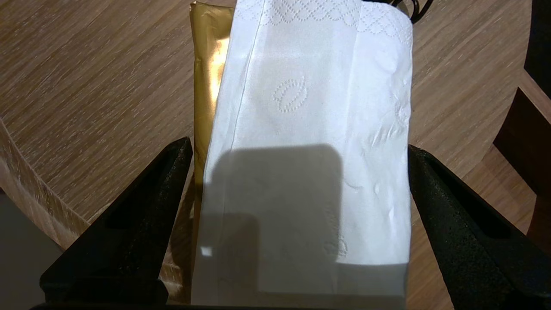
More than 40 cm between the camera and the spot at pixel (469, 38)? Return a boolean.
False
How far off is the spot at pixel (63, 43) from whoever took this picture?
About 18.0 cm.
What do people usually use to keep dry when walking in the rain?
An umbrella or raincoat
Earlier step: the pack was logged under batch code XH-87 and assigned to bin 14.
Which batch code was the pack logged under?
XH-87
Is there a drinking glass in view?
No, there isn't one.
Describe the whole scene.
A white embossed paper item with a lacy patterned edge sits between two dark gripper fingers, with a shiny gold item showing along its left side. Behind them is a brown wood-grain surface with a curved edge at the lower left. A dark shadow falls across the lower part of the white paper.
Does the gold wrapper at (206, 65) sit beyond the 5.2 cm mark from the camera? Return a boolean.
True
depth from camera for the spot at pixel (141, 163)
About 18.1 cm.
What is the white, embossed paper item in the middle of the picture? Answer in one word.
Napkin
